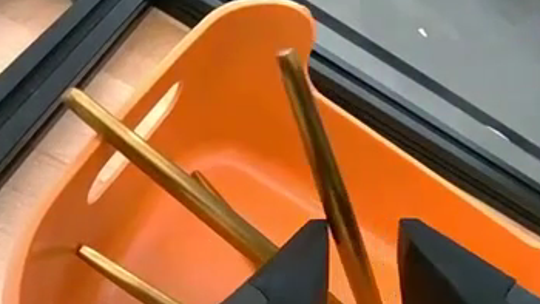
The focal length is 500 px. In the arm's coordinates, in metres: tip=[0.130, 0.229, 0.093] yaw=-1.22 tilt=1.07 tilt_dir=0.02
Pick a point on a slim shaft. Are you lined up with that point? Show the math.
Slim shaft: at (332, 192)
Spot straight below the gripper: (343, 250)
Error right in the image ≈ -0.008 m
Error up in the image ≈ 0.008 m
Image right, in the arm's axes = (cos(yaw), sin(yaw)) = (cos(-1.22), sin(-1.22)) = (0.344, -0.939)
Image up, in the arm's axes = (-sin(yaw), cos(yaw)) = (0.939, 0.344)
Move = error right · image right + error up · image up = -0.008 · (0.344, -0.939) + 0.008 · (0.939, 0.344) = (0.005, 0.010) m
Target = tip + move = (0.130, 0.229) + (0.005, 0.010) = (0.135, 0.239) m
Length of the move = √(0.005² + 0.010²) = 0.011 m
Lined up (within 0.02 m)? 0.011 < 0.02, so yes
